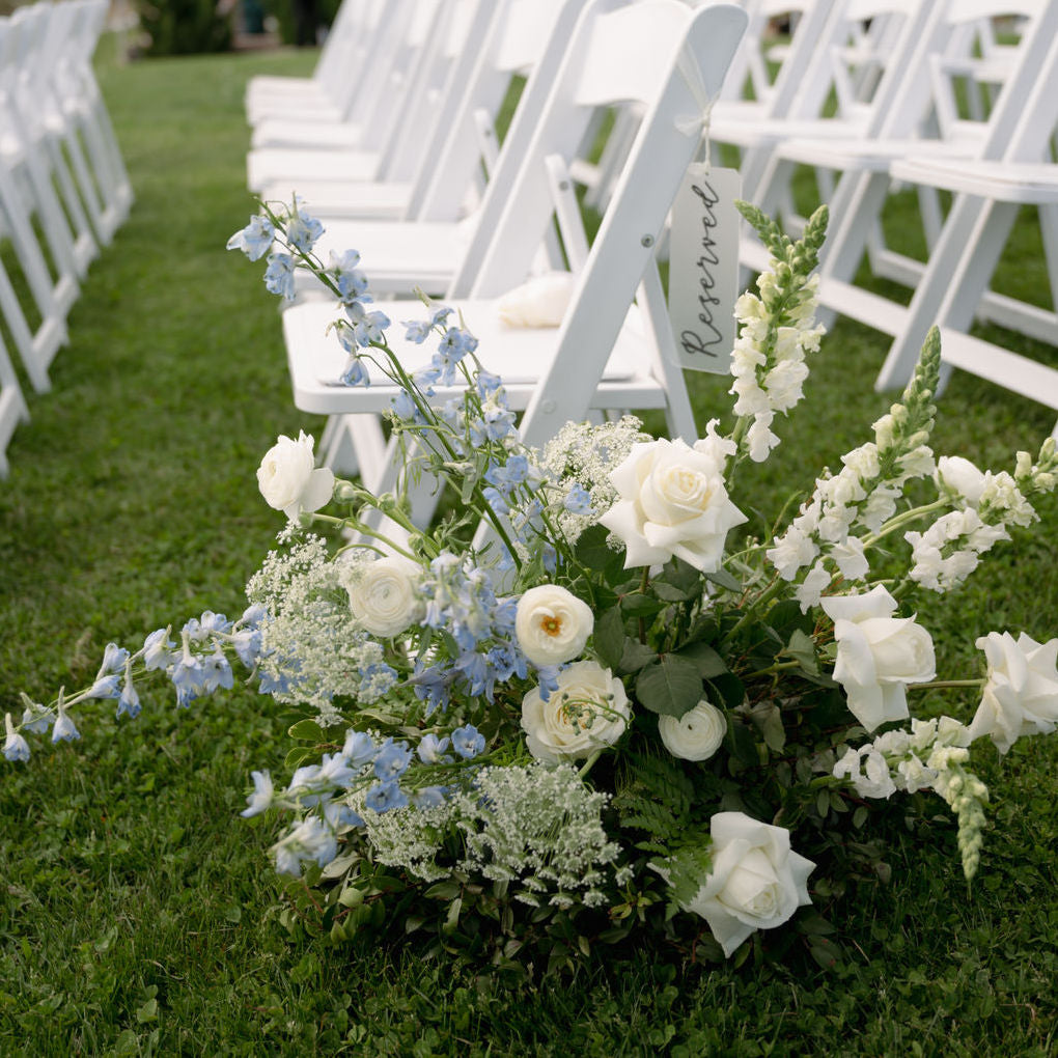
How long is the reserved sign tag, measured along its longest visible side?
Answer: around 19 cm
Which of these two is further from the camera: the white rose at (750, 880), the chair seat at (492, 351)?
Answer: the chair seat
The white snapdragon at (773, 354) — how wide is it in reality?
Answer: around 7 cm
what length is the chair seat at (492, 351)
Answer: around 38 cm
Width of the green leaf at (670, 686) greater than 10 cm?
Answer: no
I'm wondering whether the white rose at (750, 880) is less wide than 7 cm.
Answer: no
